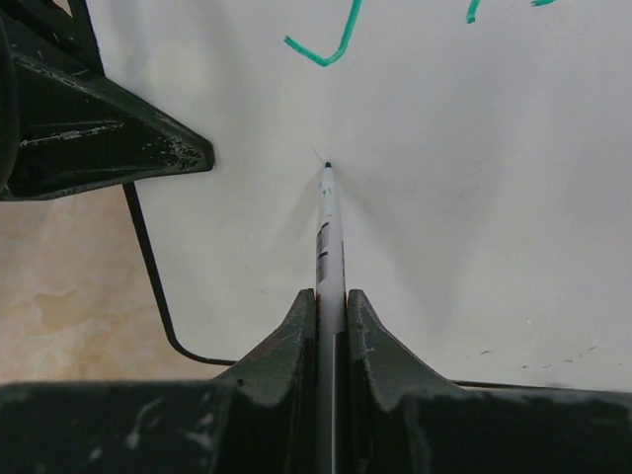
What's the distance from my viewpoint to point (302, 375)? Measure in centimeters. No need to be exact. Don't use digits.
Eight centimetres.
What's the distance from my viewpoint to point (496, 314)? Measure in centimeters. No need to be exact. Don't use digits.
Twenty-four centimetres.
What's the distance from my viewpoint to point (531, 212)? Measure in centimeters. No need to be exact. Don't use digits.
Nineteen centimetres.
What's the distance from my viewpoint to point (599, 298)? Measure in centimeters. No need to be exact. Don't use digits.
Twenty-two centimetres.
What's the distance from my viewpoint to point (555, 27)? Measure in centimeters. No need to be exact. Don't use digits.
Fourteen centimetres.
What's the distance from my viewpoint to point (381, 312)? Measure in centimeters. No need to be exact. Don't use digits.
Twenty-four centimetres.
